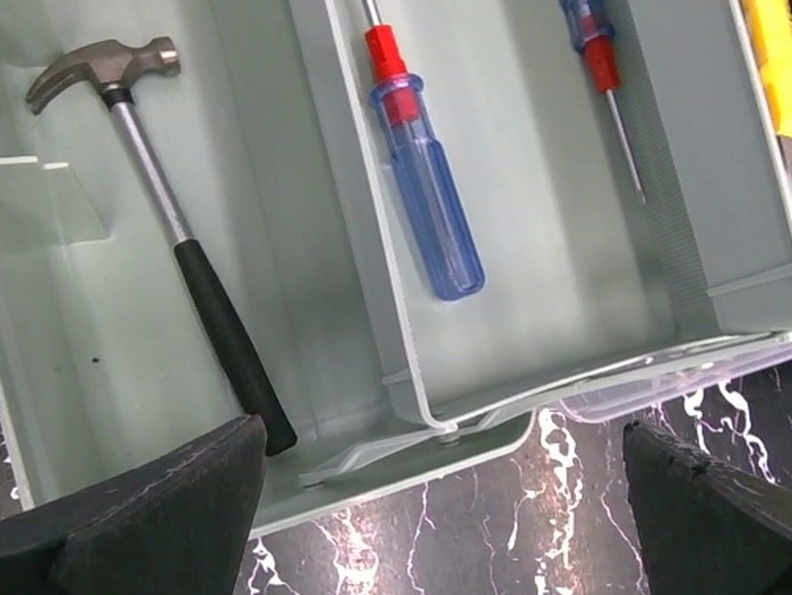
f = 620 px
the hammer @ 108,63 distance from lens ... 32.9 centimetres.
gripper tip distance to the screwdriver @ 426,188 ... 14.0 centimetres.
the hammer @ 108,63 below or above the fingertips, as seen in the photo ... Above.
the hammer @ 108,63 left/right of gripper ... Left.
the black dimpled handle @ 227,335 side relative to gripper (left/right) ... Left.
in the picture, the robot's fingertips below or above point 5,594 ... Above.
